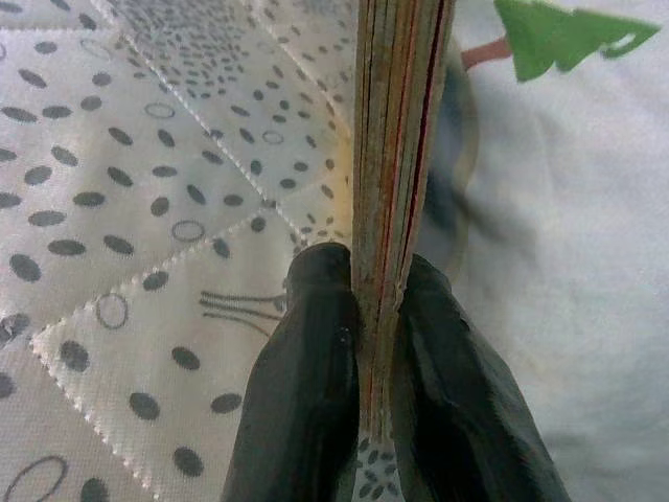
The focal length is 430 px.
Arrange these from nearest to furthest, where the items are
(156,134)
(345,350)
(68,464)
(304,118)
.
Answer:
(345,350) → (68,464) → (156,134) → (304,118)

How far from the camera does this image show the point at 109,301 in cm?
11.3

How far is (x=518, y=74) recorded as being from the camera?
0.429 ft

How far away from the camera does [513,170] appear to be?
128 mm

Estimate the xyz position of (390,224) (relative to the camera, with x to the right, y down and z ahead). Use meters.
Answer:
(0.009, -0.004, 0.068)

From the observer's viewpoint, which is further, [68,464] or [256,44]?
[256,44]

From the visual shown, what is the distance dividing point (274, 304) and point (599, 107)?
4.29 inches

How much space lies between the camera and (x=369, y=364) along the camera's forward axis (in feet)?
0.277

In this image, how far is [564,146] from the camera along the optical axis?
4.65 inches

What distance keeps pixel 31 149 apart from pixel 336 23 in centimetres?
19.1

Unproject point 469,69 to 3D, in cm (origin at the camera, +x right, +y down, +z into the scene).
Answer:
(4.7, -6.2, 14.7)

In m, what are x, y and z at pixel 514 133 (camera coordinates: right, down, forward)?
(0.055, -0.035, 0.129)

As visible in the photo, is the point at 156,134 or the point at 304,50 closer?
the point at 156,134

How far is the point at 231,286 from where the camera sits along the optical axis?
0.131 m

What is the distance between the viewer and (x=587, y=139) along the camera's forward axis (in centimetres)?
11.5

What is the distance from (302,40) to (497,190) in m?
0.152

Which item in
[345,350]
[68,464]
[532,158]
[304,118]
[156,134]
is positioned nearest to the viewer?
[345,350]

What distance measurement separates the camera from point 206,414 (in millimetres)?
109

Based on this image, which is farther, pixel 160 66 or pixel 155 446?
pixel 160 66

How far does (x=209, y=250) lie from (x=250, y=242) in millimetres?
14

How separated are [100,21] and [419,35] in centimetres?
16.0

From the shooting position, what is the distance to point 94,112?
0.140 m
